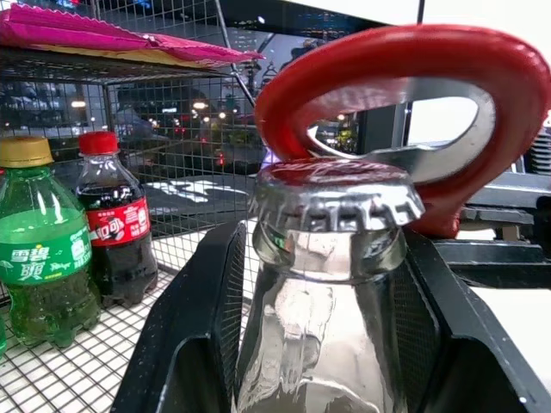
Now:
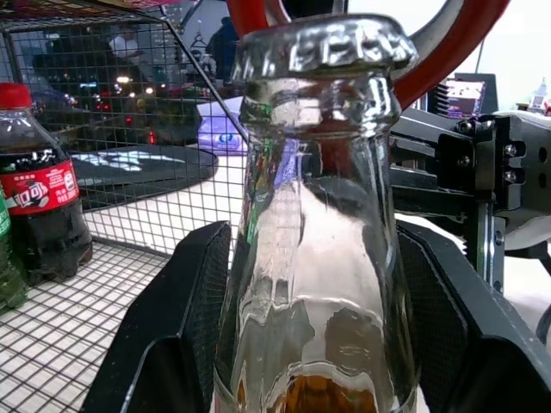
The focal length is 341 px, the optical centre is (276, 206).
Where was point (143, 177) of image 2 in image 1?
[206, 208]
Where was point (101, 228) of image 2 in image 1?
[166, 257]
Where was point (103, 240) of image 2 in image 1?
[168, 269]
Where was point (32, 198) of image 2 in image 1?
[110, 232]
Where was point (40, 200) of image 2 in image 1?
[116, 234]
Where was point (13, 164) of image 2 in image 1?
[98, 201]
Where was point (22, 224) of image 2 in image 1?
[101, 254]
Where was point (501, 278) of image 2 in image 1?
out of view
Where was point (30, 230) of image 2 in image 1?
[107, 260]
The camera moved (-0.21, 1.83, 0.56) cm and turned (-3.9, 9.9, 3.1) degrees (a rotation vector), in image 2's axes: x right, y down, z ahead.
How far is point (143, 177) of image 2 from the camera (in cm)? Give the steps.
In image 1: (206, 208)
Lens distortion: small
Corrected for the turn = (206, 208) rotated by (3.9, -9.9, -3.1) degrees = (141, 190)
Parallax in y = 190 - 177 = 13 px
Pixels from centre = 190 - 206 = -16 px
Depth = (focal length · move down - pixels from centre · move ahead) / parallax = (341 · 1.83 - (-16) · 0.56) / 13 = (624.03 - (-8.96)) / 13 = 632.99 / 13 = 48.7 cm
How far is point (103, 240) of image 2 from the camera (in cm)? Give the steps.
In image 1: (168, 269)
Lens distortion: small
Corrected for the turn = (168, 269) rotated by (3.9, -9.9, -3.1) degrees = (104, 257)
Parallax in y = 257 - 240 = 17 px
Pixels from centre = 257 - 206 = 51 px
Depth = (focal length · move down - pixels from centre · move ahead) / parallax = (341 · 1.83 - 51 · 0.56) / 17 = (624.03 - 28.56) / 17 = 595.47 / 17 = 35.0 cm
